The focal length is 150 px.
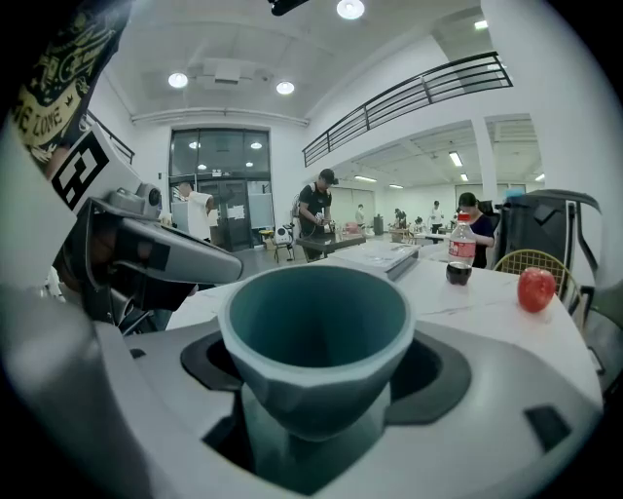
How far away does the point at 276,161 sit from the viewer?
4.907 metres

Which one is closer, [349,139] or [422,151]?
[422,151]

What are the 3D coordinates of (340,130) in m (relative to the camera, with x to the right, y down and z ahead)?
(0.686, -3.361, 3.550)

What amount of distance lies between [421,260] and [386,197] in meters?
6.506

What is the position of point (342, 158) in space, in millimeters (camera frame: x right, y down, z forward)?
(701, -2408, 3610)

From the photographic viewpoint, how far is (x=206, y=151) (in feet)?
12.525

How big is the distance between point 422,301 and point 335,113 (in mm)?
5376

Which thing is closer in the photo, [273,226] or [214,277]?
[214,277]

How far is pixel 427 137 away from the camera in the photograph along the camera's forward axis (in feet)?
6.667

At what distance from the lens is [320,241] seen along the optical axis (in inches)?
59.74

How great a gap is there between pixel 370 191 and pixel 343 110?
3.512m

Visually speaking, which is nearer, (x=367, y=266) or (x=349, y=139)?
(x=367, y=266)

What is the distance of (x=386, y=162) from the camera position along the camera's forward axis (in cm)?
359.5

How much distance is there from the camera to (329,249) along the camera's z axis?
4.454 feet

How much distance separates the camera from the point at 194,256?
0.291 ft

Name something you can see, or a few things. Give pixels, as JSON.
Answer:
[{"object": "cup", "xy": [313, 326]}]

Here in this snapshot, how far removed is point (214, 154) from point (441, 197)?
8.208 meters

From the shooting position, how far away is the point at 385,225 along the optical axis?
6.093 m
